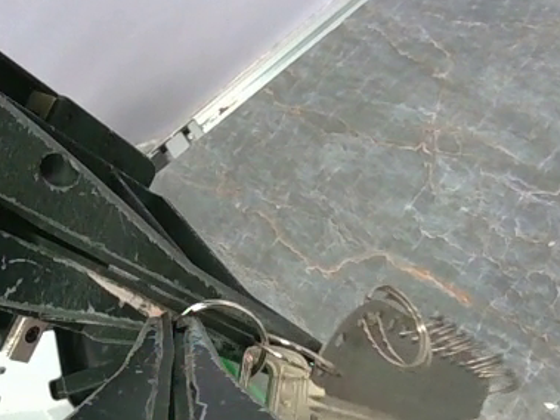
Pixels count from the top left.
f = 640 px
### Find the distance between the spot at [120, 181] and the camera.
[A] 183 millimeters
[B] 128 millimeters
A

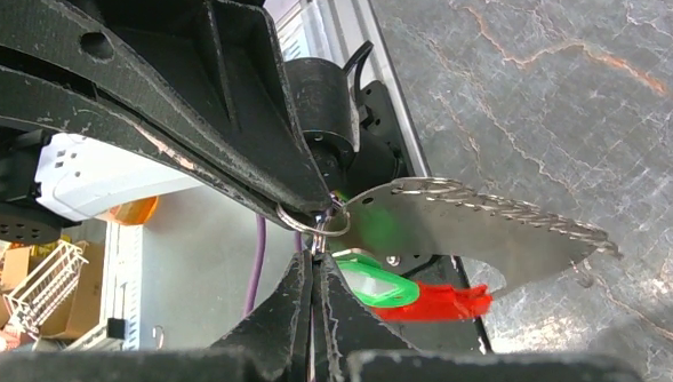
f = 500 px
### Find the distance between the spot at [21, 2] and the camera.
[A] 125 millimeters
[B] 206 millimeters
A

